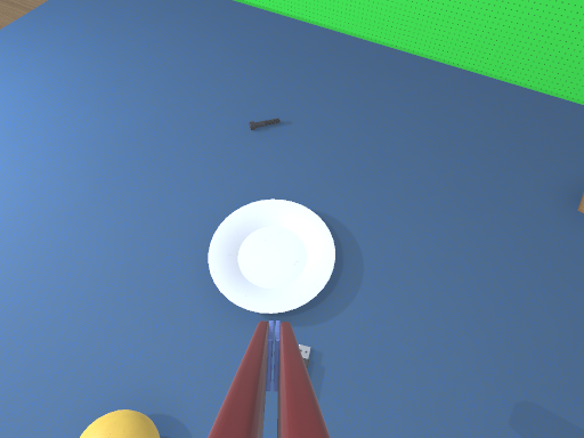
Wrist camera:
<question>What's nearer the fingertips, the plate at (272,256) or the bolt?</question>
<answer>plate</answer>
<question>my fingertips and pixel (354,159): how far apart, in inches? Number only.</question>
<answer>15.7</answer>
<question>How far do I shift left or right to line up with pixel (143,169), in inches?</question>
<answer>left by 7.2</answer>
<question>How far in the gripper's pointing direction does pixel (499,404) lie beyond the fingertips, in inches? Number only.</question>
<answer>7.5</answer>
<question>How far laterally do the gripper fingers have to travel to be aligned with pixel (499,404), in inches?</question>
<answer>right by 8.1</answer>
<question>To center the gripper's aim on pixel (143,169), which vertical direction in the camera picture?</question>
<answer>up</answer>
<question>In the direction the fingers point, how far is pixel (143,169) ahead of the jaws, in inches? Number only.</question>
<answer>14.8</answer>
